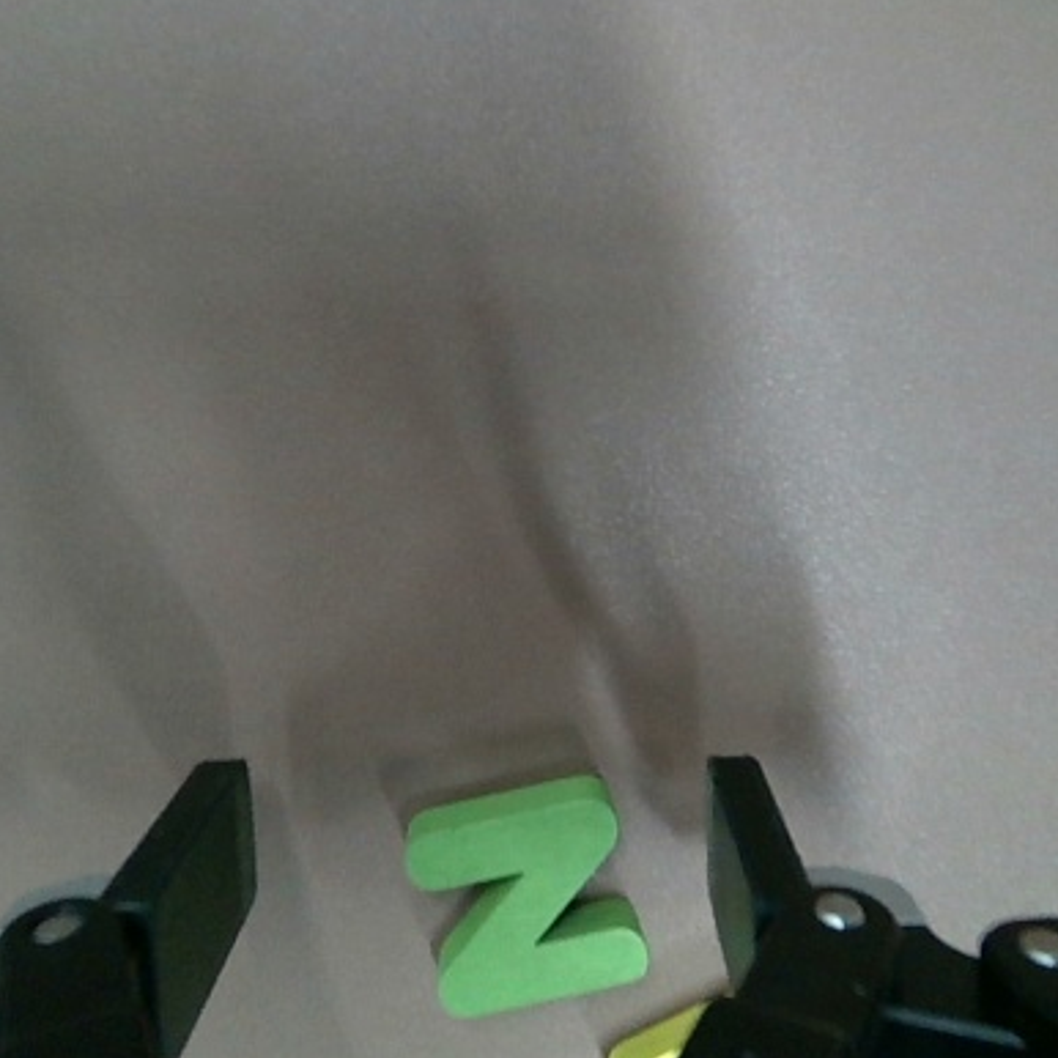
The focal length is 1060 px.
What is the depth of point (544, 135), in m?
0.151
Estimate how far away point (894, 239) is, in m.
0.154
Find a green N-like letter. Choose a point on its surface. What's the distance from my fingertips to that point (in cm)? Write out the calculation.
Where the fingertips would meet: pixel (478, 796), depth ≈ 16.4 cm
Green N-like letter: pixel (527, 946), depth ≈ 15.3 cm
Ahead = object depth - fingertip depth = 15.3 - 16.4 = -1.1 cm
Right of the fingertips ≈ 0.8 cm
Down from the fingertips ≈ 1.8 cm
Straight-line distance = √(ahead² + right² + down²) = √((-1.1)² + 0.8² + 1.8²) = 2.3 cm
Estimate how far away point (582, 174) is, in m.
0.151
